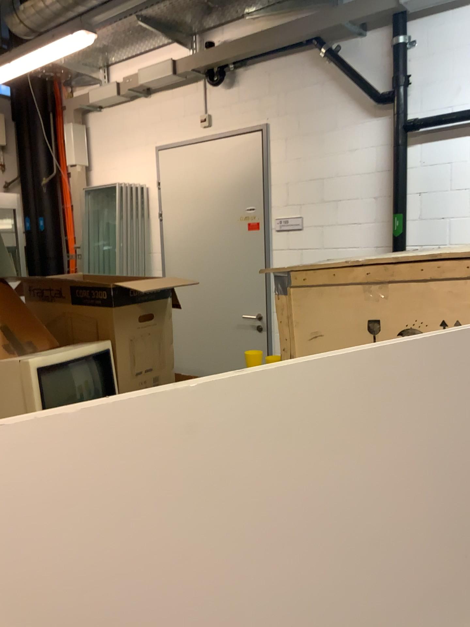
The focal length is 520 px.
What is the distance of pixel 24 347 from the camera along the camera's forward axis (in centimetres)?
191

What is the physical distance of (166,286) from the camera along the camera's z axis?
219 centimetres

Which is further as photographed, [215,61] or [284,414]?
[215,61]

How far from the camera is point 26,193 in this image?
4.43 meters

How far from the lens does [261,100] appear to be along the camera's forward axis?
11.7 feet

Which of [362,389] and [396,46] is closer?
[362,389]

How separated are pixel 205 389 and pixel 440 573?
0.65 meters

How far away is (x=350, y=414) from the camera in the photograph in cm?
88

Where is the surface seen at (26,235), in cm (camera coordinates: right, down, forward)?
(-175, -60, 442)

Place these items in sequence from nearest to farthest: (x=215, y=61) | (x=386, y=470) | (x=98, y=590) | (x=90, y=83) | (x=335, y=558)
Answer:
(x=98, y=590), (x=335, y=558), (x=386, y=470), (x=215, y=61), (x=90, y=83)

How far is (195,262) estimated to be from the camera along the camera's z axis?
4.11m

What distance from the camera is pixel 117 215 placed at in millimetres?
4426

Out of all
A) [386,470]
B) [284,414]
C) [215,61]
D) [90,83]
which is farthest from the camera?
[90,83]

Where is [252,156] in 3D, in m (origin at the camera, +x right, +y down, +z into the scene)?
(0.13, -1.05, 3.68)

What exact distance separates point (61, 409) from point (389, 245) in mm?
2765

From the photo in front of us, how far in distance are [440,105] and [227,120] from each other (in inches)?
59.6

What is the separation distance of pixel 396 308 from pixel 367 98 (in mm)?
2040

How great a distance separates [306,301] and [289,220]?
1.97 m

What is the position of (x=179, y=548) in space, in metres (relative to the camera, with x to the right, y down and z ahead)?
(-0.08, 0.33, 0.72)

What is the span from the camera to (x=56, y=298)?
207 centimetres

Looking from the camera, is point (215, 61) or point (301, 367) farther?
point (215, 61)

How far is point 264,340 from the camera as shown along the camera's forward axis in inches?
142

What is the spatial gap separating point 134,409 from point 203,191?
3.47m
